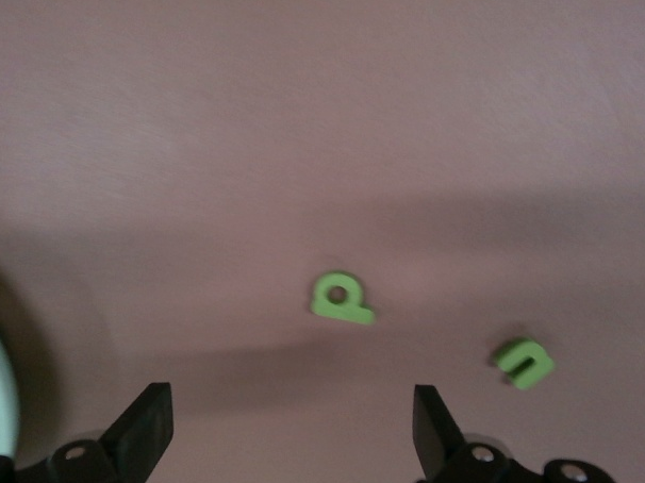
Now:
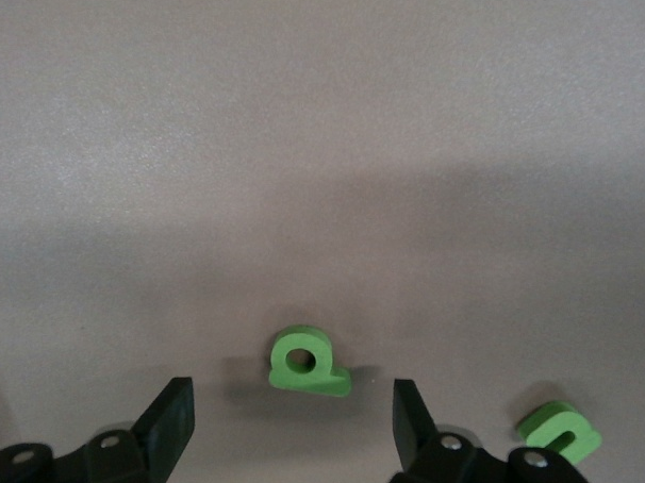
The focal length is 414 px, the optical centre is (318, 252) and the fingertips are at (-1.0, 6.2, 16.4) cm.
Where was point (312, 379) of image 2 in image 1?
[345, 310]
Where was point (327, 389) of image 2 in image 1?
[355, 318]
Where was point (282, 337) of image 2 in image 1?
[324, 277]
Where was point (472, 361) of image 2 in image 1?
[462, 303]
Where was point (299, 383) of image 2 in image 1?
[334, 312]
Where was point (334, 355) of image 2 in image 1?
[364, 294]
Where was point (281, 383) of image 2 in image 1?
[320, 311]
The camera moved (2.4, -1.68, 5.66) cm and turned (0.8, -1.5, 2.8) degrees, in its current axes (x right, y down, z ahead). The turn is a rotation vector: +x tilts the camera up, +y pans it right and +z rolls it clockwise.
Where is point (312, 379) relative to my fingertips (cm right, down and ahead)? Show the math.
Match in image 1: (345, 310)
Lens distortion: small
Corrected for the turn = (345, 310) rotated by (-0.8, 1.5, -2.8) degrees = (359, 314)
Parallax in y = 314 − 379 = -65 px
Pixels from centre = 314 − 252 = 62 px
Depth = (focal length × move down − pixels from centre × move ahead) ÷ parallax = (414 × (-1.68) − 62 × 5.66) ÷ (-65) = (-695.52 − 350.92) ÷ (-65) = -1046.44 ÷ (-65) = 16.1 cm
Right of the camera = (x − centre x) × depth ÷ focal length = (312 − 318) × 16.1 ÷ 414 = -0.2 cm
Down from the camera = (y − centre y) × depth ÷ focal length = (379 − 252) × 16.1 ÷ 414 = 4.9 cm
From the fingertips = (right, down, depth) − fingertips = (-0.2, 4.9, 16.1) − (-1.0, 6.2, 16.4) = (0.8, -1.3, -0.3) cm
If I closed now, would that point be between the fingertips? maybe
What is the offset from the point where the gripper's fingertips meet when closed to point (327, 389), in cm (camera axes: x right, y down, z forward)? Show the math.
Match in image 1: (355, 318)
Lens distortion: small
Corrected for the turn = (355, 318) rotated by (-0.8, 1.5, -2.8) degrees = (369, 322)
Parallax in y = 322 − 389 = -67 px
Pixels from centre = 322 − 252 = 70 px
Depth = (focal length × move down − pixels from centre × move ahead) ÷ parallax = (414 × (-1.68) − 70 × 5.66) ÷ (-67) = (-695.52 − 396.2) ÷ (-67) = -1091.72 ÷ (-67) = 16.3 cm
Right of the camera = (x − centre x) × depth ÷ focal length = (327 − 318) × 16.3 ÷ 414 = 0.4 cm
Down from the camera = (y − centre y) × depth ÷ focal length = (389 − 252) × 16.3 ÷ 414 = 5.4 cm
From the fingertips = (right, down, depth) − fingertips = (0.4, 5.4, 16.3) − (-1.0, 6.2, 16.4) = (1.4, -0.8, -0.1) cm
If I closed now, would that point be between the fingertips? yes
